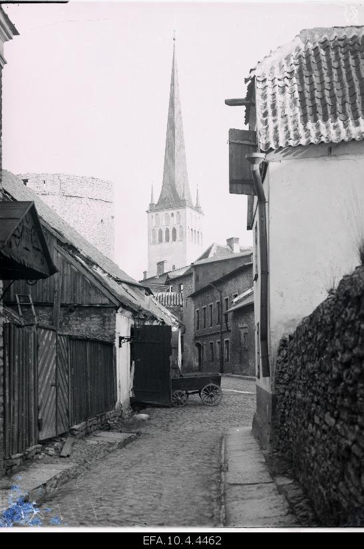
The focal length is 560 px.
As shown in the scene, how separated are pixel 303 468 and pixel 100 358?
7.35 meters

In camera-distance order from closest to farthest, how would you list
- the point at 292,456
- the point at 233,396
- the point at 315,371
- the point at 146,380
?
1. the point at 315,371
2. the point at 292,456
3. the point at 146,380
4. the point at 233,396

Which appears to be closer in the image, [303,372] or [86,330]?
[303,372]

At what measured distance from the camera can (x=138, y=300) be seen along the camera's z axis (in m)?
21.2

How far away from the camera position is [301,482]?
20.2 feet

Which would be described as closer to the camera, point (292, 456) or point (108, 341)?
point (292, 456)

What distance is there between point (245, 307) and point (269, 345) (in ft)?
72.7

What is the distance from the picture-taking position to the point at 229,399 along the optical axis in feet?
63.6

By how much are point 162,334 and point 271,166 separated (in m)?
8.95

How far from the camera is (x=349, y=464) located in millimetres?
4039

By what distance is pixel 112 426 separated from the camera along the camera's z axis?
12789 millimetres

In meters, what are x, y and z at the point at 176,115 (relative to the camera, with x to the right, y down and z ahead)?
(-0.16, -4.68, 16.59)

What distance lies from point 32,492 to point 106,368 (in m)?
6.80

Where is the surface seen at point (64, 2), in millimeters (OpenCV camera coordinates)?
(-1151, -2660, 5508)

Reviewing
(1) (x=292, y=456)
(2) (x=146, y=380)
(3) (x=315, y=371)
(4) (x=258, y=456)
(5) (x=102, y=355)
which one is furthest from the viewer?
(2) (x=146, y=380)

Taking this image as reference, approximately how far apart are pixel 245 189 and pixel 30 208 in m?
5.74

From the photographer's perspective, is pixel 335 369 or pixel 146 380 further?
pixel 146 380

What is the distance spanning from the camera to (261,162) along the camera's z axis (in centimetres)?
890

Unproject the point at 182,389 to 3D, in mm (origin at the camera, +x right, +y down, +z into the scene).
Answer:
(21, 3607, 17656)

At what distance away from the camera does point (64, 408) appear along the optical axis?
992 cm

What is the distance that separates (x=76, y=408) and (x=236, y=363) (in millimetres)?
23487

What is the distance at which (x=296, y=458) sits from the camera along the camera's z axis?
6660 mm

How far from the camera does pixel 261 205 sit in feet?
30.6
